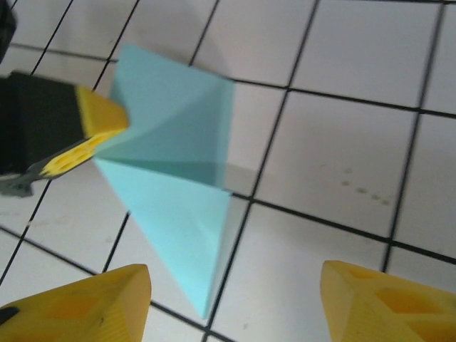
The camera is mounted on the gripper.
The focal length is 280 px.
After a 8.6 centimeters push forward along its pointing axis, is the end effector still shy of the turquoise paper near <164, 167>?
Yes
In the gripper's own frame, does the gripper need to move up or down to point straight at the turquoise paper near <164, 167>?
Down
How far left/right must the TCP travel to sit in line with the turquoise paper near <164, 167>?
5.4 centimeters to the left
